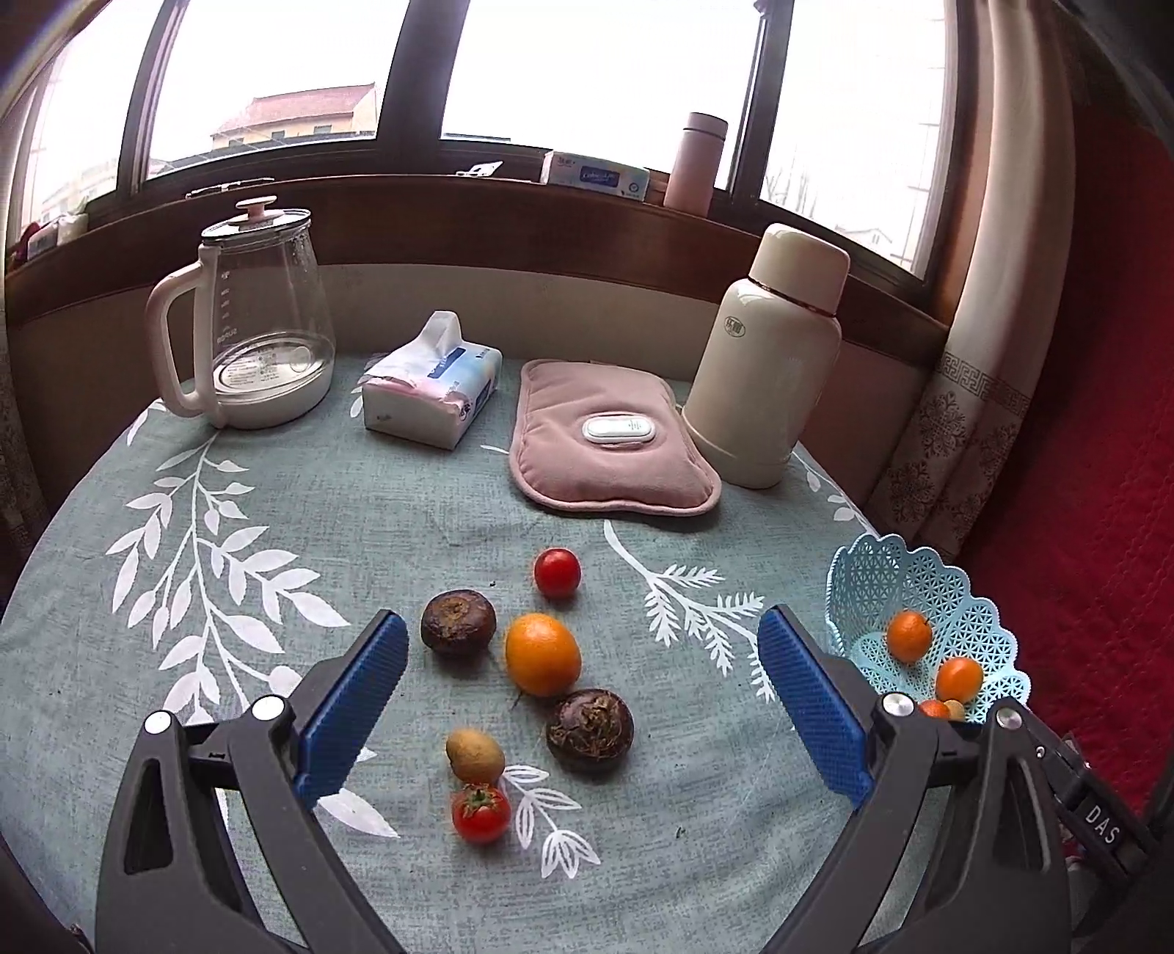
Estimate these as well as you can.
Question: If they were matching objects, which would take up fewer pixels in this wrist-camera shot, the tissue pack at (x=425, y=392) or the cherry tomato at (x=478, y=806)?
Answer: The tissue pack

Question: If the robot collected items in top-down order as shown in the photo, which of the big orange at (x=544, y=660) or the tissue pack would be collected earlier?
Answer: The tissue pack

